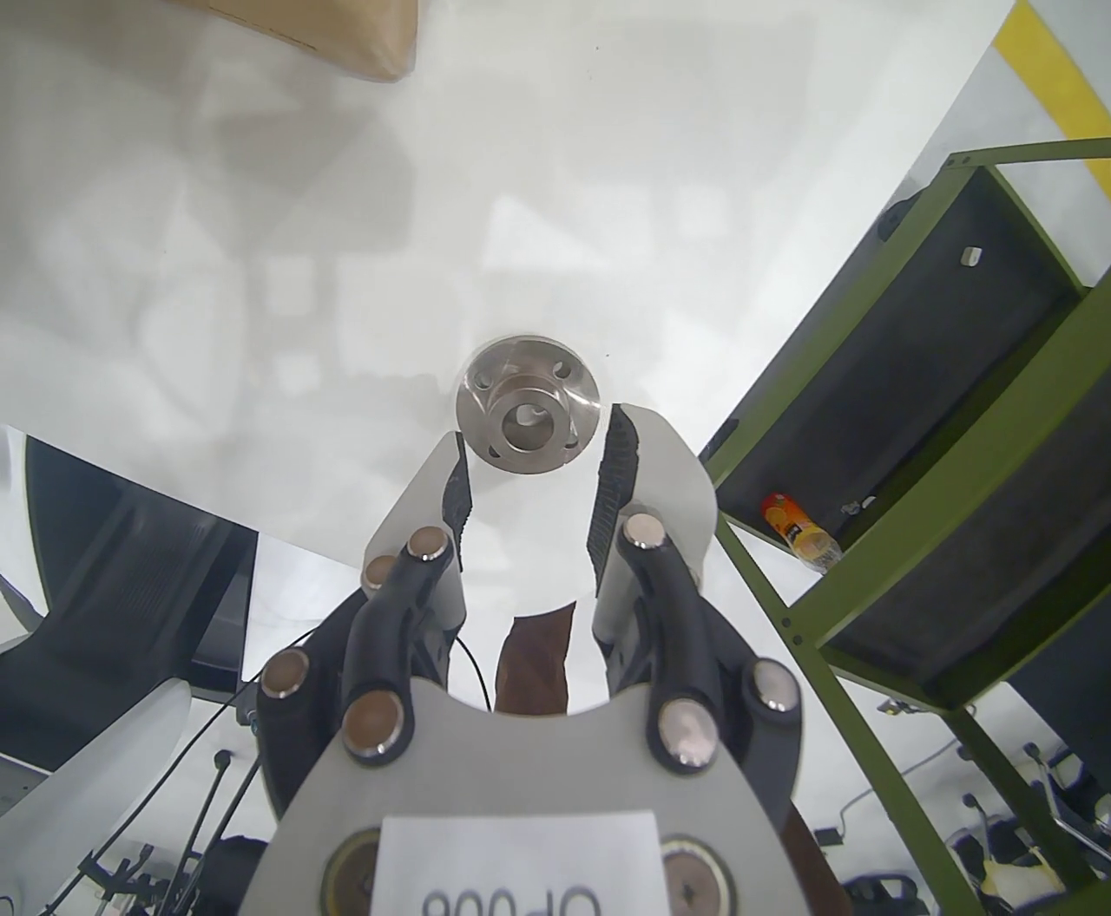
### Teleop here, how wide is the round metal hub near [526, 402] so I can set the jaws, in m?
0.054m

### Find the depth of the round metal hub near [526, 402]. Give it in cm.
14.9cm

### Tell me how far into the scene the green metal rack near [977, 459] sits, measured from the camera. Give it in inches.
15.0in

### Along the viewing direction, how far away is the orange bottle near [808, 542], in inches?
27.1in

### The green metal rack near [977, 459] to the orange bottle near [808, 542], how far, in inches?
13.5in

